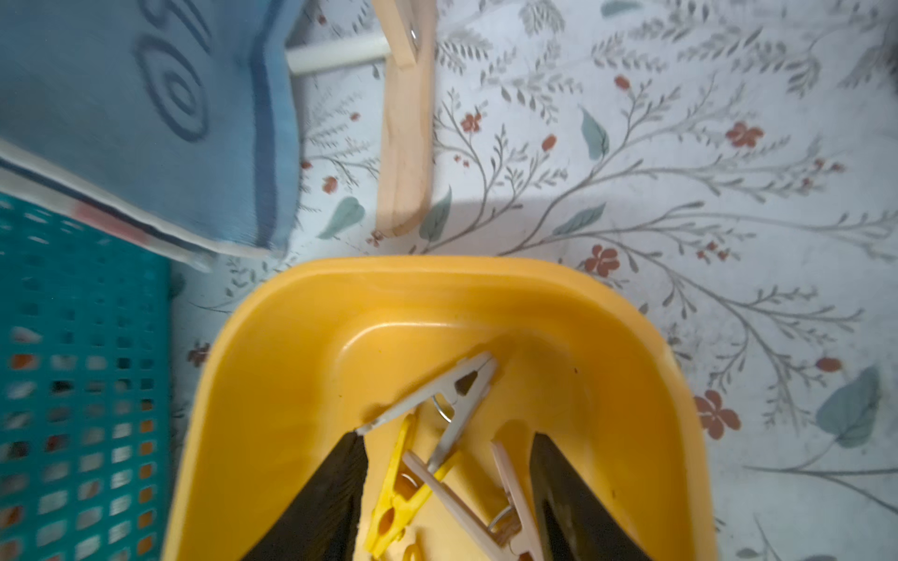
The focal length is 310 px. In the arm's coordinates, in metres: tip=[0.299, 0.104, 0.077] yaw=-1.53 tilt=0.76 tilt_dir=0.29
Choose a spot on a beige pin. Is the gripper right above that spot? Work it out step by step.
Beige pin: at (438, 388)
Spot straight below the gripper: (475, 421)
Error right in the image: about -0.015 m
Error up in the image: about 0.015 m
Image right, in the arm's axes = (cos(yaw), sin(yaw)) = (cos(-1.53), sin(-1.53)) = (0.041, -0.999)
Image up, in the arm's axes = (-sin(yaw), cos(yaw)) = (0.999, 0.041)
Move = error right * image right + error up * image up = -0.015 * (0.041, -0.999) + 0.015 * (0.999, 0.041) = (0.014, 0.016) m
Target = tip + move = (0.299, 0.104) + (0.014, 0.016) = (0.313, 0.120) m
Distance to move = sqrt(0.014^2 + 0.016^2) = 0.021 m
Lined up (within 0.02 m)? 0.021 >= 0.02, so no
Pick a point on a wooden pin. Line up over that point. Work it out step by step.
Wooden pin: at (514, 490)
Spot straight below the gripper: (475, 421)
Error right in the image: about 0.017 m
Error up in the image: about -0.023 m
Image right, in the arm's axes = (cos(yaw), sin(yaw)) = (cos(-1.53), sin(-1.53)) = (0.041, -0.999)
Image up, in the arm's axes = (-sin(yaw), cos(yaw)) = (0.999, 0.041)
Move = error right * image right + error up * image up = 0.017 * (0.041, -0.999) + (-0.023) * (0.999, 0.041) = (-0.022, -0.018) m
Target = tip + move = (0.299, 0.104) + (-0.022, -0.018) = (0.277, 0.086) m
Distance to move = sqrt((-0.022)^2 + (-0.018)^2) = 0.028 m
Lined up before the move (within 0.02 m)? 0.028 >= 0.02, so no
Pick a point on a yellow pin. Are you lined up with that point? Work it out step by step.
Yellow pin: at (391, 504)
Spot straight below the gripper: (475, 421)
Error right in the image: about -0.037 m
Error up in the image: about -0.033 m
Image right, in the arm's axes = (cos(yaw), sin(yaw)) = (cos(-1.53), sin(-1.53)) = (0.041, -0.999)
Image up, in the arm's axes = (-sin(yaw), cos(yaw)) = (0.999, 0.041)
Move = error right * image right + error up * image up = -0.037 * (0.041, -0.999) + (-0.033) * (0.999, 0.041) = (-0.034, 0.036) m
Target = tip + move = (0.299, 0.104) + (-0.034, 0.036) = (0.265, 0.140) m
Distance to move = sqrt((-0.034)^2 + 0.036^2) = 0.050 m
Lined up (within 0.02 m)? 0.050 >= 0.02, so no
